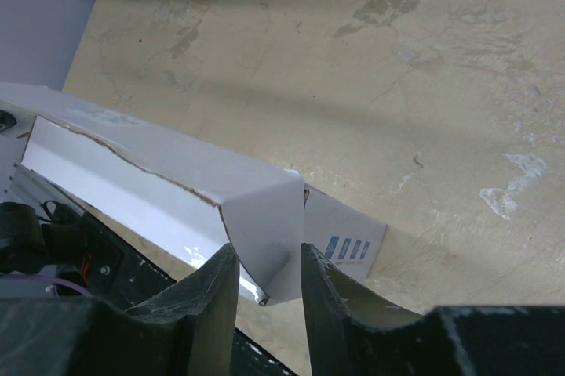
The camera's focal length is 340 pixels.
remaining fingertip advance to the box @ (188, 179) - 22 millimeters.
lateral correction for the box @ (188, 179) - Left.
